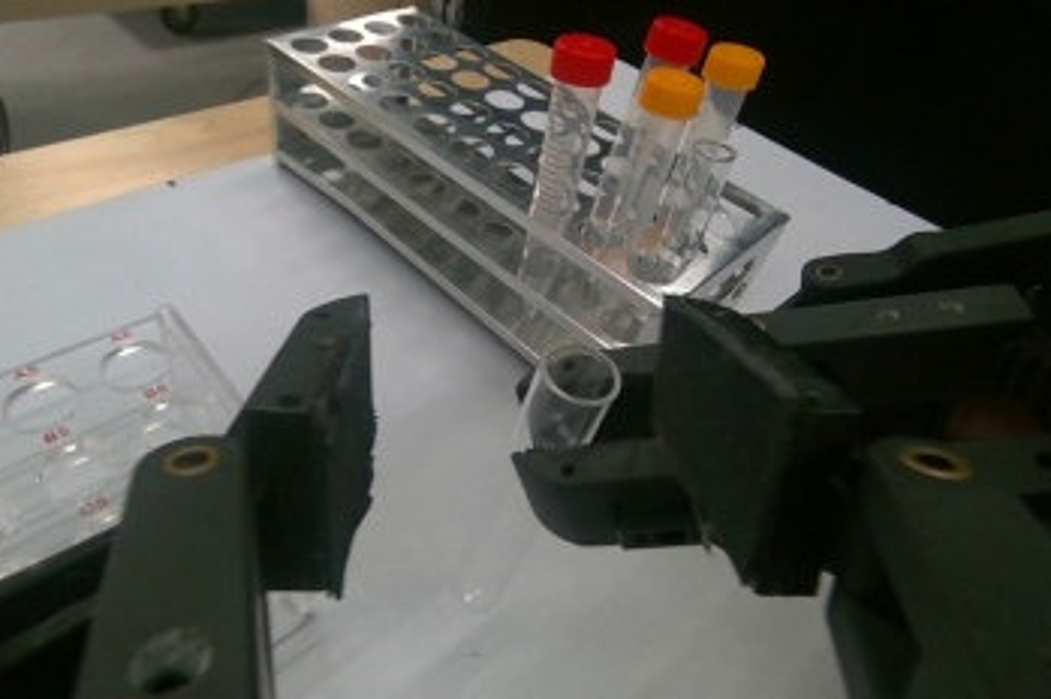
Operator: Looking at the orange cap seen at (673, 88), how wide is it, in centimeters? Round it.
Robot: 2 centimeters
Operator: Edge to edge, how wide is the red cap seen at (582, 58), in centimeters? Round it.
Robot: roughly 2 centimeters
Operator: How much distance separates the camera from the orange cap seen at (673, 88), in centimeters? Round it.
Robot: It's roughly 22 centimeters from the lens.
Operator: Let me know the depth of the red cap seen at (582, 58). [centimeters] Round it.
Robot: Roughly 21 centimeters.
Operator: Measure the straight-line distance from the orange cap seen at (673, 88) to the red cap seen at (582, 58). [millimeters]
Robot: Approximately 34 millimeters.
